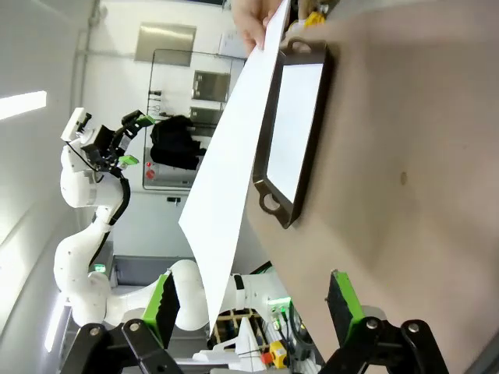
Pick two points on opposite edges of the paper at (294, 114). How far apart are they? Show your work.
Actual size: about 29.9 cm
Opposite edges: (281, 191), (303, 64)
Size in pixels = sqrt((303 - 281)^2 + (191 - 64)^2) = 129 px
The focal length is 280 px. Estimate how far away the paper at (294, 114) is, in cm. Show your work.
Distance from the camera = focal length * actual size / size in pixels = 280 * 29.9 / 129 = 64.9 cm
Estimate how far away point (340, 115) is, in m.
0.450
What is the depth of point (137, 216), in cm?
459.3
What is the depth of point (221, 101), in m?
4.116
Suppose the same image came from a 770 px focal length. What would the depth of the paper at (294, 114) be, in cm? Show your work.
Distance from the camera = focal length * actual size / size in pixels = 770 * 29.9 / 129 = 178.5 cm
